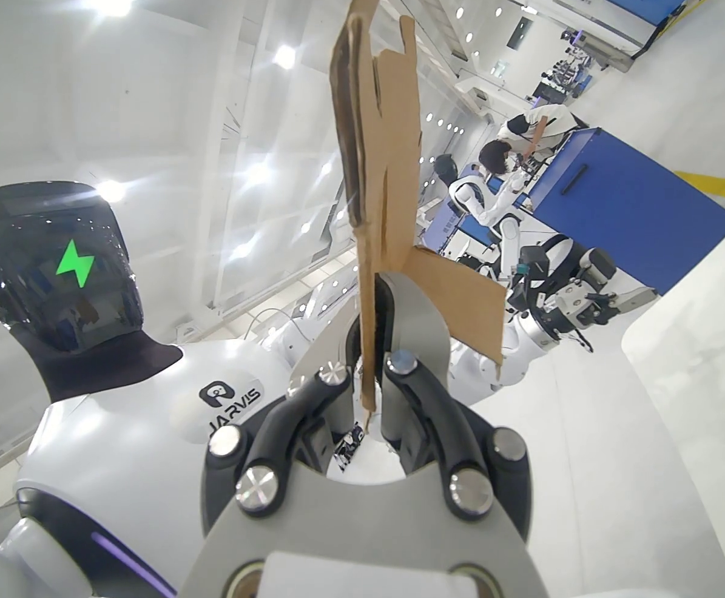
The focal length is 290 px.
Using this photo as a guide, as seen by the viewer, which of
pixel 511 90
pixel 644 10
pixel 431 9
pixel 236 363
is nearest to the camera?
pixel 236 363

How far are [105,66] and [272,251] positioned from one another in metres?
3.817

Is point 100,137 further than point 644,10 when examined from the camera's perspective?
No

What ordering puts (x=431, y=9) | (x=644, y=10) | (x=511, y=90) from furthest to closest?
(x=511, y=90), (x=431, y=9), (x=644, y=10)

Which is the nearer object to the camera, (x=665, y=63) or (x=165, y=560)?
(x=165, y=560)

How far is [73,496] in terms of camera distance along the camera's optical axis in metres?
0.224

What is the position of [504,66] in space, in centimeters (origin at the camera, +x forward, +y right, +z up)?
(594.0, 312.7, 506.9)

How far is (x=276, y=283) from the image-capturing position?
257.65 inches

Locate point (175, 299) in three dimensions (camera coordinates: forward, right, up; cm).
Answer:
(510.6, -328.7, -0.3)

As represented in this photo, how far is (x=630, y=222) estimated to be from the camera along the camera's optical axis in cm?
112.0

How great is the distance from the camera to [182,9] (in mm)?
2997

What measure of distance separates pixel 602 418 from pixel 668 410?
3.814 ft

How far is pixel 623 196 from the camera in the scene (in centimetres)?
109.3

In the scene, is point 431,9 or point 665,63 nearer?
point 665,63

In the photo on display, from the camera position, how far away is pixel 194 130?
3.861 metres

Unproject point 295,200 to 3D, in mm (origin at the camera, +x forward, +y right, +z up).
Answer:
(5856, -1273, 2034)

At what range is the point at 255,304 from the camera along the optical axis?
246.91 inches

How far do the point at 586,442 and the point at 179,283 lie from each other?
5680mm

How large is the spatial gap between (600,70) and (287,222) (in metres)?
6.644

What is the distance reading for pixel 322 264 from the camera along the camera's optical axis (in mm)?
7324

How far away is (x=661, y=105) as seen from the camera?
2646 millimetres

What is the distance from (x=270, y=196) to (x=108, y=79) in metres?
2.755

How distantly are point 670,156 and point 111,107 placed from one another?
553.6 cm
